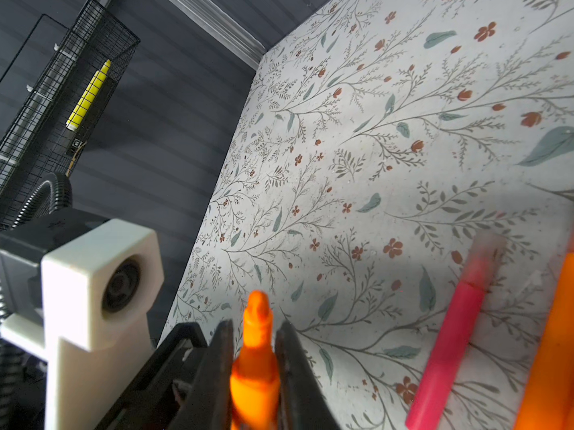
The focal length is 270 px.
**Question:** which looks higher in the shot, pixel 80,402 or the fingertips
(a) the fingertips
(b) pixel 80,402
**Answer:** a

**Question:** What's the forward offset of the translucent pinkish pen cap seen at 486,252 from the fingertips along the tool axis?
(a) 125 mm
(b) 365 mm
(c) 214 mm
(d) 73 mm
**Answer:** d

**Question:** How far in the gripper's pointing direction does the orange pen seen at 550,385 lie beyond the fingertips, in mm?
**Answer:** 13 mm

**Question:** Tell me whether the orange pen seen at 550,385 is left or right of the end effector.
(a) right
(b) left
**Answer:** a

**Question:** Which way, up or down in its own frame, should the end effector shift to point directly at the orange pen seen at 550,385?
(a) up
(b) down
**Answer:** b

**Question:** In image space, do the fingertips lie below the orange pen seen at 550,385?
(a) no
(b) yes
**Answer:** a

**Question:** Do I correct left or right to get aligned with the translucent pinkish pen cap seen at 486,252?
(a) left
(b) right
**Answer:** b

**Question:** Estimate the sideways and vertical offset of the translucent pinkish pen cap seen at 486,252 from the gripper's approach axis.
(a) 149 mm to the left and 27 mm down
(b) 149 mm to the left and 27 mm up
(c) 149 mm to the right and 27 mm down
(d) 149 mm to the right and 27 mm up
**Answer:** c

